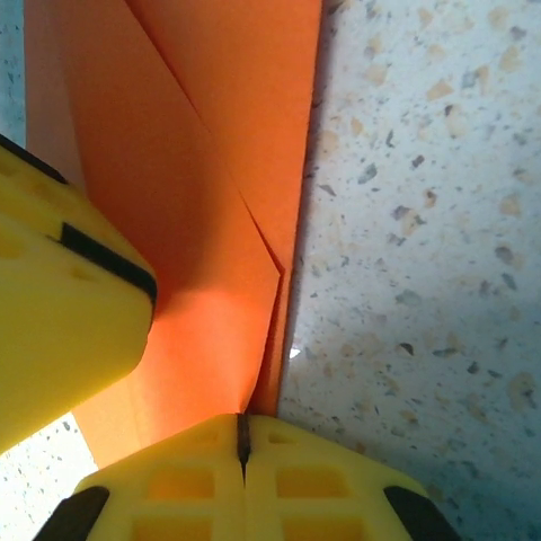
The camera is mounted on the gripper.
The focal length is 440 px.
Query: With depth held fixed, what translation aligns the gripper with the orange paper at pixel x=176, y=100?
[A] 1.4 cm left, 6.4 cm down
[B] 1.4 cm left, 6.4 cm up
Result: B
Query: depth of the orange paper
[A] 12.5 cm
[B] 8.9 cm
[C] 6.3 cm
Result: B
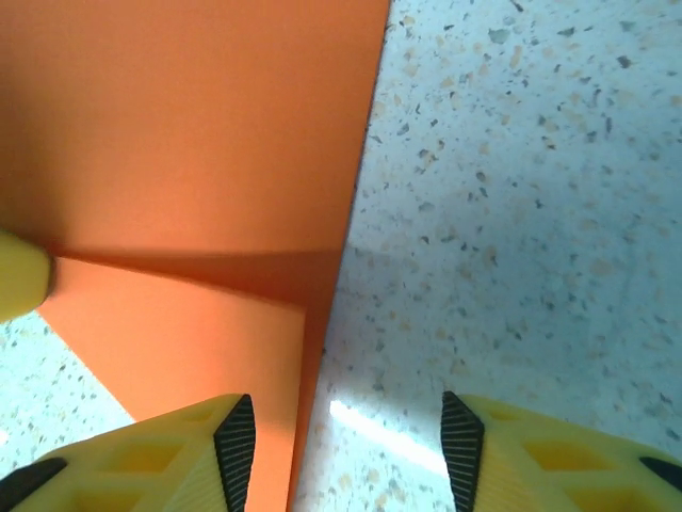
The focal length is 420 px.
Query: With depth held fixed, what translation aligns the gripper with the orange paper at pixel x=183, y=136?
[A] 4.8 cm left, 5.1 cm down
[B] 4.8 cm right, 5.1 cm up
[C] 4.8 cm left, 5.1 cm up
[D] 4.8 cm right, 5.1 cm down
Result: C
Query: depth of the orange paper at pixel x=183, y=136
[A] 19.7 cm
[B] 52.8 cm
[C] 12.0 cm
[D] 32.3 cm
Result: C
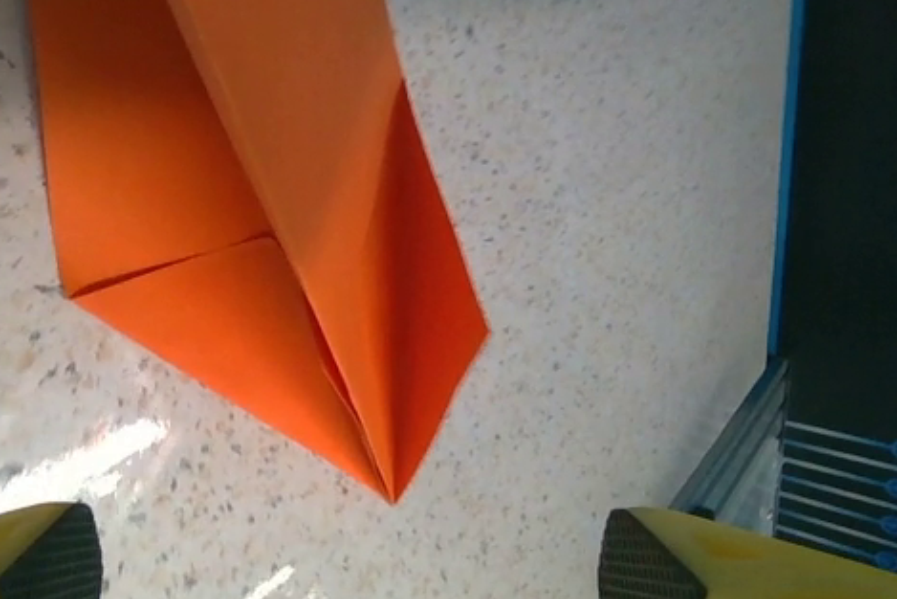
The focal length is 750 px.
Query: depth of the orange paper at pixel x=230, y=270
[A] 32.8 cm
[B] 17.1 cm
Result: B
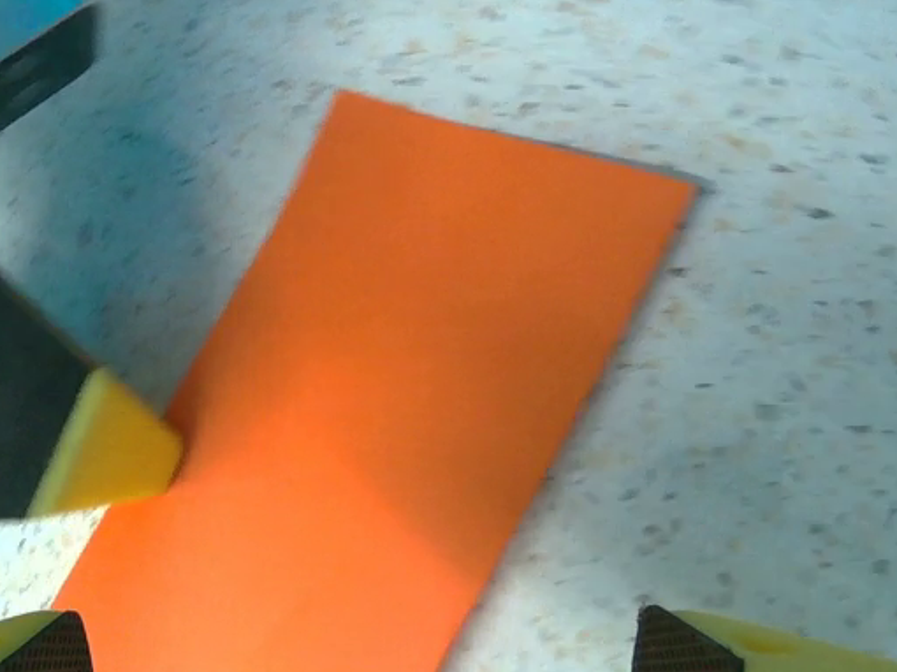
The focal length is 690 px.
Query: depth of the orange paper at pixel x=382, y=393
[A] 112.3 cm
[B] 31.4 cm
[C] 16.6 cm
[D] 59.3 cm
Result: C
